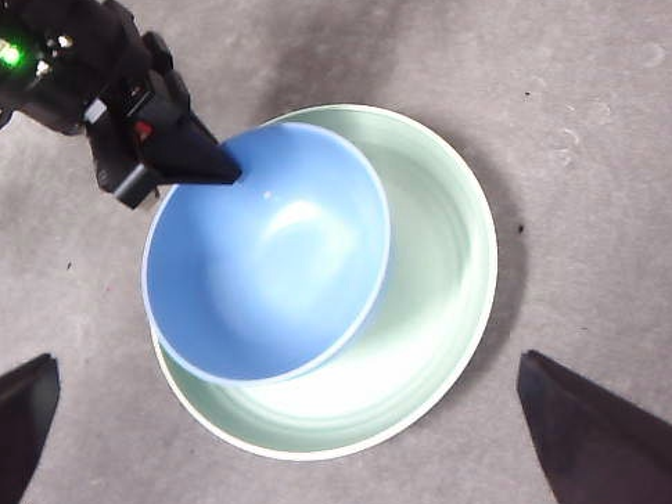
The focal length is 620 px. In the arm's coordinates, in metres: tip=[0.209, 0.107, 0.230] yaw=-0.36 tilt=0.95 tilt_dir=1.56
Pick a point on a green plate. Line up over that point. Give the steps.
Green plate: at (349, 405)
Where the gripper would land: (484, 484)
Offset right in the picture ≈ -0.061 m
Offset up in the picture ≈ 0.040 m
Picture right, in the arm's axes = (cos(yaw), sin(yaw)) = (cos(-0.36), sin(-0.36)) = (0.936, -0.352)
Picture up, in the arm's axes = (-sin(yaw), cos(yaw)) = (0.352, 0.936)
Move = offset right · picture right + offset up · picture up = -0.061 · (0.936, -0.352) + 0.040 · (0.352, 0.936) = (-0.043, 0.059) m
Target = tip + move = (0.209, 0.107) + (-0.043, 0.059) = (0.166, 0.166) m
Distance to move = √((-0.043)² + 0.059²) = 0.073 m
Lined up to begin with (within 0.02 m)? 0.073 ≥ 0.02, so no
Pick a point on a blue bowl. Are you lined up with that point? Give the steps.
Blue bowl: at (263, 266)
Where the gripper would land: (484, 484)
Offset right in the picture ≈ -0.105 m
Offset up in the picture ≈ 0.120 m
Picture right, in the arm's axes = (cos(yaw), sin(yaw)) = (cos(-0.36), sin(-0.36)) = (0.936, -0.352)
Picture up, in the arm's axes = (-sin(yaw), cos(yaw)) = (0.352, 0.936)
Move = offset right · picture right + offset up · picture up = -0.105 · (0.936, -0.352) + 0.120 · (0.352, 0.936) = (-0.056, 0.149) m
Target = tip + move = (0.209, 0.107) + (-0.056, 0.149) = (0.153, 0.256) m
Distance to move = √((-0.056)² + 0.149²) = 0.159 m
Lined up (within 0.02 m)? 0.159 ≥ 0.02, so no
